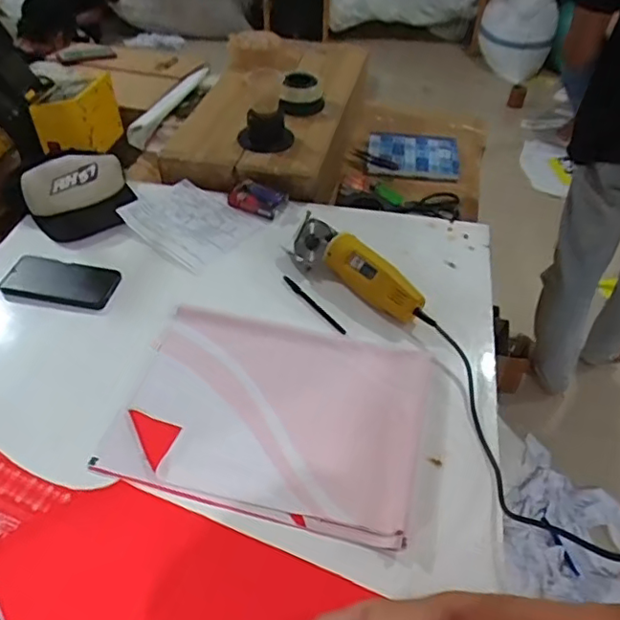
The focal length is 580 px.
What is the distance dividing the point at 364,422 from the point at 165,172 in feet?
2.252

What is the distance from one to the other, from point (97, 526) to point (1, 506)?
11.1 cm

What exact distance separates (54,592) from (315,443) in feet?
1.010

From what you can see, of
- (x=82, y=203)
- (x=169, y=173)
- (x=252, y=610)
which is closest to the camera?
(x=252, y=610)

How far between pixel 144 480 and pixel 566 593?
1.112 meters

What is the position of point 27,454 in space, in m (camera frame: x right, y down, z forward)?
(-0.335, 0.172, 0.684)

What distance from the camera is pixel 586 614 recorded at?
405 millimetres

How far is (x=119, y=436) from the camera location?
2.281ft

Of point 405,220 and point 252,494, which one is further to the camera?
point 405,220

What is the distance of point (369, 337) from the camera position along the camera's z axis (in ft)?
2.660

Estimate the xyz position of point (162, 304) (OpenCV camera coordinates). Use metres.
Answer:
(-0.216, -0.008, 0.844)

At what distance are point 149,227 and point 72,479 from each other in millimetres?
462

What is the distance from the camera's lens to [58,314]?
837 mm

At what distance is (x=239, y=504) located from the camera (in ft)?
2.097

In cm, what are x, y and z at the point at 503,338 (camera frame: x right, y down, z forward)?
(56.4, 8.2, 168.0)

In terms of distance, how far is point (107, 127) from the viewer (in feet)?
3.782

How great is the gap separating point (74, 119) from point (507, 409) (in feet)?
4.707

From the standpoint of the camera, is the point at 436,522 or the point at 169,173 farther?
the point at 169,173

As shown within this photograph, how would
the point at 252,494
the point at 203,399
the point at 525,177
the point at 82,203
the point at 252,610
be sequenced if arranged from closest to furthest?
the point at 252,610 → the point at 252,494 → the point at 203,399 → the point at 82,203 → the point at 525,177

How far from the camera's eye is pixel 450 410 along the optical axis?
28.25 inches

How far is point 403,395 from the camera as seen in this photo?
72.2 centimetres

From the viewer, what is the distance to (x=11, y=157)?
1.222 m

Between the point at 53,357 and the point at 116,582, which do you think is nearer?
the point at 116,582
